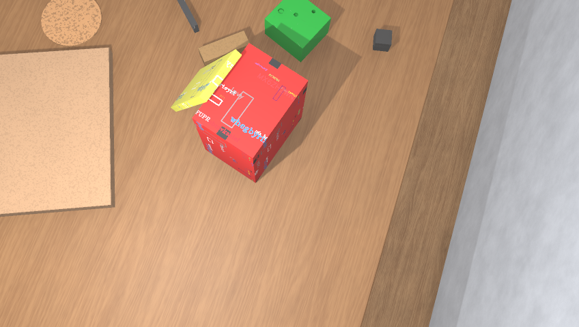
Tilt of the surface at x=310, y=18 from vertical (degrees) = 90
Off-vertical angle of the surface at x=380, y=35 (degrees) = 90
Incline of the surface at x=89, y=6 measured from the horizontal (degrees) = 0
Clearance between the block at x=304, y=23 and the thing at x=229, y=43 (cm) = 3
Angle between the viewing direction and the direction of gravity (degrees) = 14
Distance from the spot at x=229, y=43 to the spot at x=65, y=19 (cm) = 27
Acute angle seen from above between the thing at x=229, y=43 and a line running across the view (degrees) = 24
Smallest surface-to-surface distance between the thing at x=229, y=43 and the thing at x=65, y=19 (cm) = 17
